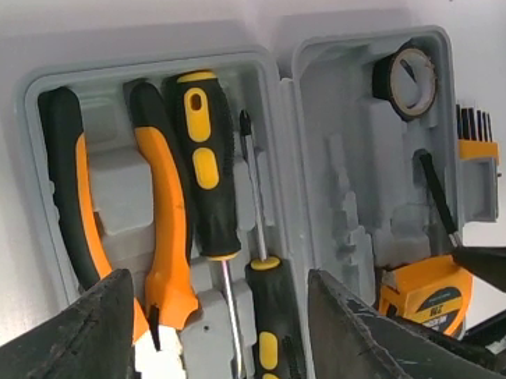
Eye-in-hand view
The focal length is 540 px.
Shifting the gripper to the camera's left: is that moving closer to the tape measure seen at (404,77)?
No.
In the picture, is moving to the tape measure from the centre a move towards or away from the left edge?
Away from.
